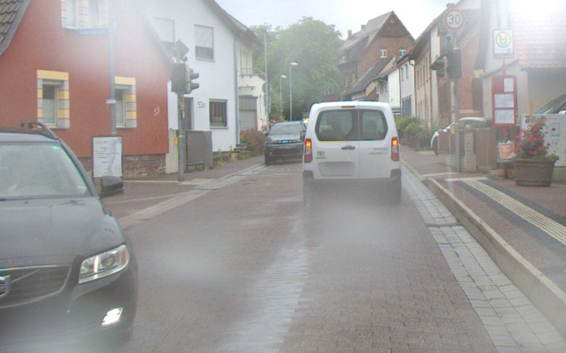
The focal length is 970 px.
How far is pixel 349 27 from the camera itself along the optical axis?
54.1 feet

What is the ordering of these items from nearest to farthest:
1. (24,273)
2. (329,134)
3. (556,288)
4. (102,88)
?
1. (24,273)
2. (556,288)
3. (329,134)
4. (102,88)

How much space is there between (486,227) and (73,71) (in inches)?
671

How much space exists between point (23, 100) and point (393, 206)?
38.1ft

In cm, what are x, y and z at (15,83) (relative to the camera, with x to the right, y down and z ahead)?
(-643, -217, 2429)

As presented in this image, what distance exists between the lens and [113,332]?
6.45 metres

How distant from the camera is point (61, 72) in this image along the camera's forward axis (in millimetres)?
25878

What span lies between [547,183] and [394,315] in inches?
431

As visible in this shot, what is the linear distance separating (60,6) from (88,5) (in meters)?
1.20

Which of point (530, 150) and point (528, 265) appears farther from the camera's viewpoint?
point (530, 150)

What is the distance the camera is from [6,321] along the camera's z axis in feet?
19.2

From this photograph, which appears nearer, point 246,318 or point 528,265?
point 246,318

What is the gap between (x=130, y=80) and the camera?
28617 millimetres

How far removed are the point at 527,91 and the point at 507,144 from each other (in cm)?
538

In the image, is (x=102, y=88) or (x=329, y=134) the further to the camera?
(x=102, y=88)

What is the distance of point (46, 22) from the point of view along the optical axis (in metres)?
25.3

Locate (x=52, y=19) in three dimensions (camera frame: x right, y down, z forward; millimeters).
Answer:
(-5873, -3878, 25613)

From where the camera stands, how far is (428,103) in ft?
219

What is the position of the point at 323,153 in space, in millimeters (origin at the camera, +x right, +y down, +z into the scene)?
(690, -377, 16619)

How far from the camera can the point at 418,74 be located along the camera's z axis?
76.4 metres

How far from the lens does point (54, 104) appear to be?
2613cm

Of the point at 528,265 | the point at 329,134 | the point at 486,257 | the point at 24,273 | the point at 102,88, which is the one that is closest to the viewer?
the point at 24,273

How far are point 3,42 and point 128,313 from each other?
61.0 ft
